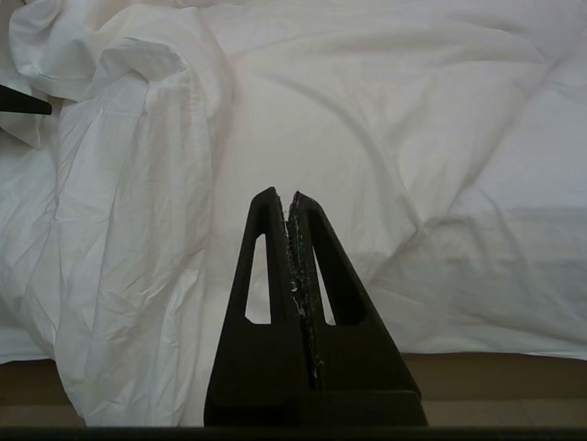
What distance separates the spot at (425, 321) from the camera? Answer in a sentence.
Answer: I'd say 51.2cm.
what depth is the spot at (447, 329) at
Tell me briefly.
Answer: Somewhere near 53.2cm.
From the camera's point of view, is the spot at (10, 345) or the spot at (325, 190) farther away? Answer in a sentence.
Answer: The spot at (10, 345) is more distant.
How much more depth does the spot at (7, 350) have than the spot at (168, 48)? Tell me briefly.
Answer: Around 19.3cm, I think.
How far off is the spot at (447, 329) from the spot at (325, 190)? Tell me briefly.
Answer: Close to 28.9cm.
